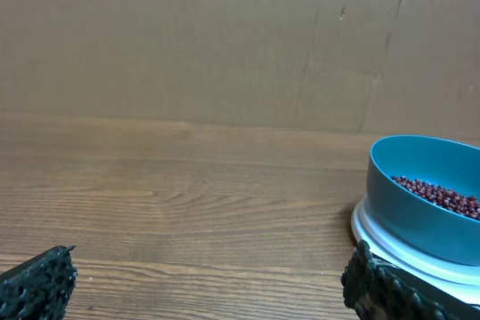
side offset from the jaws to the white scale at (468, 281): right by 9.1 inches
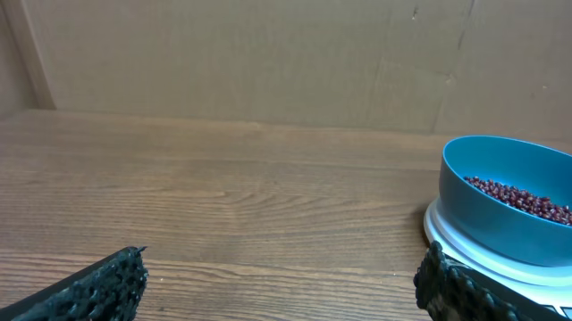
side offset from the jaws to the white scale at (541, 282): right by 9.1 inches
